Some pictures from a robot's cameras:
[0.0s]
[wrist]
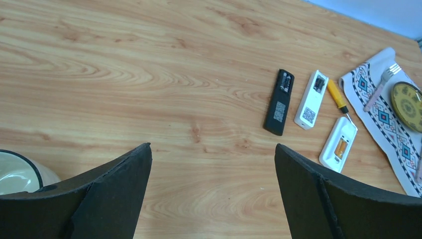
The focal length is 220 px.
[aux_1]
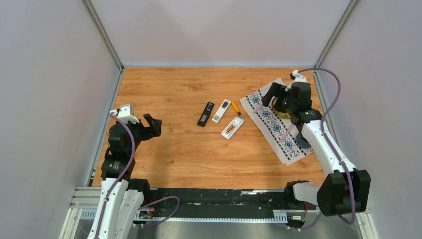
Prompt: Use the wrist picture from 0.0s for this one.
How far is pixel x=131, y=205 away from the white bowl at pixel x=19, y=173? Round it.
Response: 0.16 m

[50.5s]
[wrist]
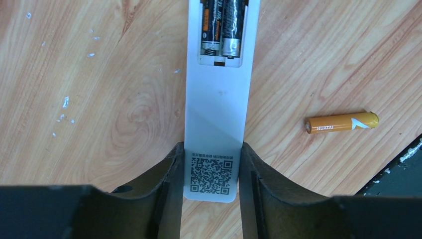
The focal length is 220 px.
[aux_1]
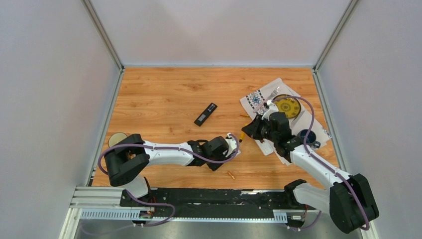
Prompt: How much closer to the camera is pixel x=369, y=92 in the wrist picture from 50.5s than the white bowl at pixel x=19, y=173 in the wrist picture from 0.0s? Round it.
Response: 0.06 m

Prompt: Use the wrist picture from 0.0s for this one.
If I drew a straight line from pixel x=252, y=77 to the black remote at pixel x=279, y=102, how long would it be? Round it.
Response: 0.07 m

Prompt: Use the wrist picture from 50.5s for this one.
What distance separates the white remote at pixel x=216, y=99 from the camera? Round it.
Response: 0.12 m

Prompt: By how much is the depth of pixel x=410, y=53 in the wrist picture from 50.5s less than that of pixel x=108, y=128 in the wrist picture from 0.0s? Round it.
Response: 0.19 m

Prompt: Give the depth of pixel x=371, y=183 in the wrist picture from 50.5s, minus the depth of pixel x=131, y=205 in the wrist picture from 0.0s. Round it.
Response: 0.05 m

